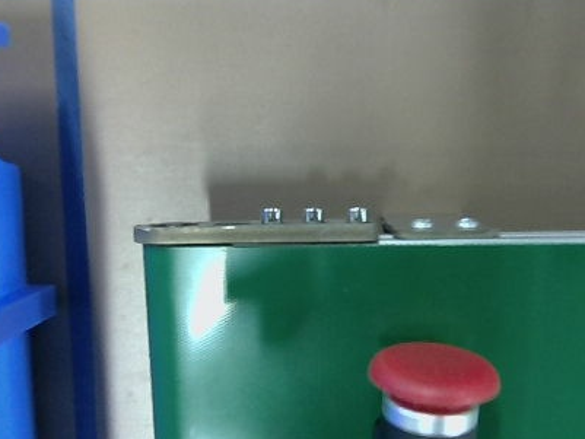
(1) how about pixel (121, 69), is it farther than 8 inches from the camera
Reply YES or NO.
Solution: YES
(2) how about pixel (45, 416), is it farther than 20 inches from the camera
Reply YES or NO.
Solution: NO
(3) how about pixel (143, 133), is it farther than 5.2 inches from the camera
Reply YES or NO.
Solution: YES
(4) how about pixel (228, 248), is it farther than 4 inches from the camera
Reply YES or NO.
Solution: YES
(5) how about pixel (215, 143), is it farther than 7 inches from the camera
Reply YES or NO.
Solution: YES
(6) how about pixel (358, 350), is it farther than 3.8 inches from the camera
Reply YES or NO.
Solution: YES
